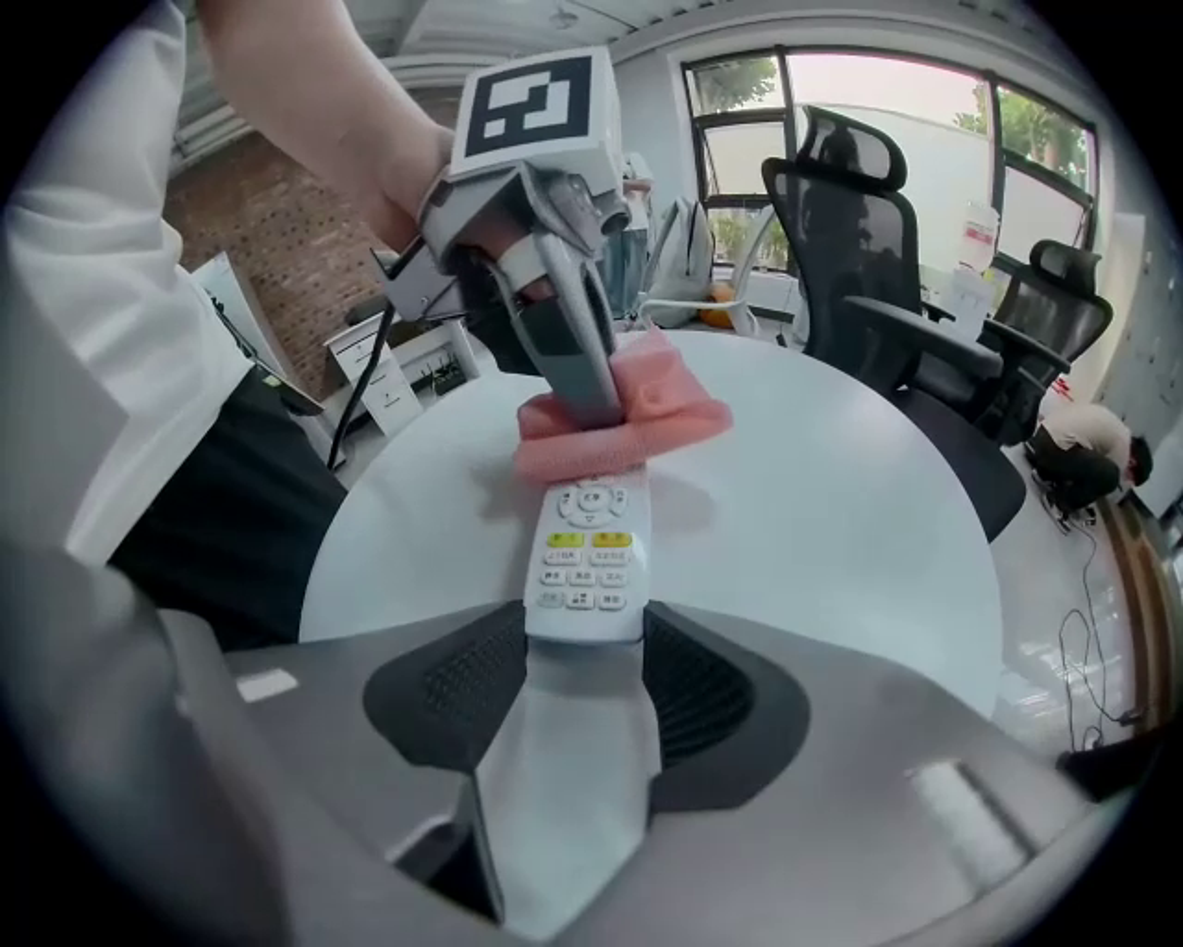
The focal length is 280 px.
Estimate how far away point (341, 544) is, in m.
0.168
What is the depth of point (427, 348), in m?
1.915
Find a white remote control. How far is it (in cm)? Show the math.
Position in the image: (588, 548)
Opposite edges: (586, 479), (586, 642)
Size in pixels = 642 − 479 = 163 px
Physical size ≈ 7.2 cm
Depth = focal length × physical size ÷ size in pixels = 280 × 7.2 ÷ 163 = 12.4 cm
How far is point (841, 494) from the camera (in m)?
0.131
